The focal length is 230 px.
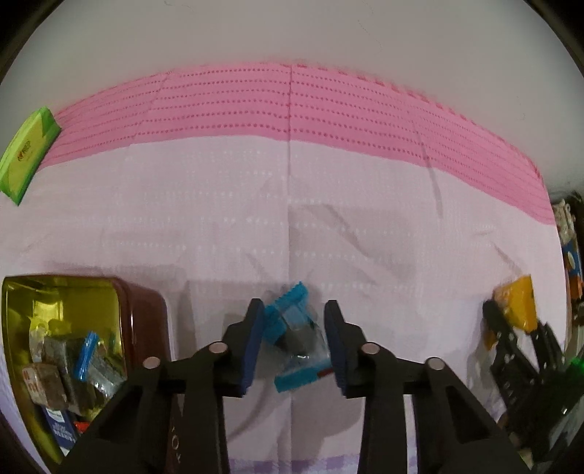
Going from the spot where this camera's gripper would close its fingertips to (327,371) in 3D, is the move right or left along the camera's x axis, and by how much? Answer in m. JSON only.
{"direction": "right", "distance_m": 0.019}

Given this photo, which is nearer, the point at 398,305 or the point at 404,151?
the point at 398,305

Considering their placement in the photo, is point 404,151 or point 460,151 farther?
point 460,151

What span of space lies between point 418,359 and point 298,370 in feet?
0.303

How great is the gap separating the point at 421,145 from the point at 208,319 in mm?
254

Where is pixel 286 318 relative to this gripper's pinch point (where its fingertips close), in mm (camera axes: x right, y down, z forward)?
(-3, 5, -11)

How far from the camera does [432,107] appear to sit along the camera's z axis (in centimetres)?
22.3

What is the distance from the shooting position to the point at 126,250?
0.129m

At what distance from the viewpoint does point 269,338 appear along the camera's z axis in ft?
0.390

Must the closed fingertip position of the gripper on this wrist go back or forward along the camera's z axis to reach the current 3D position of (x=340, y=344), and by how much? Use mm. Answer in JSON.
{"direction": "back", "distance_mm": 47}

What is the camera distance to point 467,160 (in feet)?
0.681

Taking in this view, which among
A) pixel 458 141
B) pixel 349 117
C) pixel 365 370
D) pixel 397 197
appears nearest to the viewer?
pixel 365 370

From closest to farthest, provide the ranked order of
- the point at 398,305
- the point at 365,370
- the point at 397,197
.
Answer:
the point at 365,370
the point at 398,305
the point at 397,197

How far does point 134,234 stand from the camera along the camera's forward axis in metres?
0.134

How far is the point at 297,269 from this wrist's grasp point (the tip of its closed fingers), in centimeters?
2.3

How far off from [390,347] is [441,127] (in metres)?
0.272

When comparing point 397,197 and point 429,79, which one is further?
point 429,79

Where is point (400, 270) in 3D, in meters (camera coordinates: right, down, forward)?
(0.078, 0.017, 0.149)

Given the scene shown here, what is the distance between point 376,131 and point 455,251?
136 millimetres

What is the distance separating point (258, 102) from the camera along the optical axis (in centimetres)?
18.2

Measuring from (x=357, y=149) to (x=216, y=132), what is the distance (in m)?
0.123

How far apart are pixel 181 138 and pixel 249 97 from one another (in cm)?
7.9

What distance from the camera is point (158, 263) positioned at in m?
0.131

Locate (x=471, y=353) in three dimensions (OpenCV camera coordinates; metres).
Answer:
(0.157, 0.094, 0.135)

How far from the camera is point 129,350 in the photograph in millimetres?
73

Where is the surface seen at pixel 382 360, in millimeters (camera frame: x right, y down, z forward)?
(33, 41, 70)

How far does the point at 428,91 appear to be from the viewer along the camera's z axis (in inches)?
8.55
